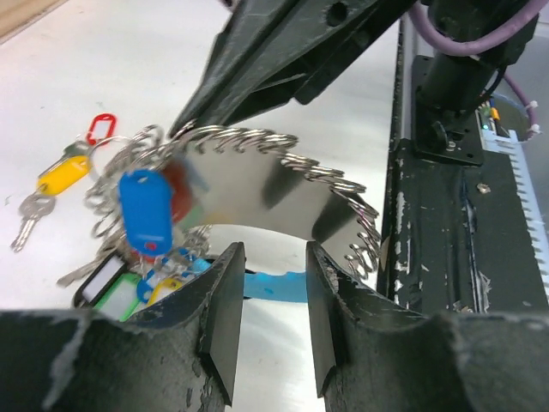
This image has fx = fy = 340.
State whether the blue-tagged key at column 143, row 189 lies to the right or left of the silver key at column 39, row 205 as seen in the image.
right
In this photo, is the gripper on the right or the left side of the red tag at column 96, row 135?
right
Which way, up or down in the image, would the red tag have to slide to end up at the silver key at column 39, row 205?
down
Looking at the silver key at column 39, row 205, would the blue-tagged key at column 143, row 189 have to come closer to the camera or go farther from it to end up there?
farther
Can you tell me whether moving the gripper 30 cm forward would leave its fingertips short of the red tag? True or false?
false
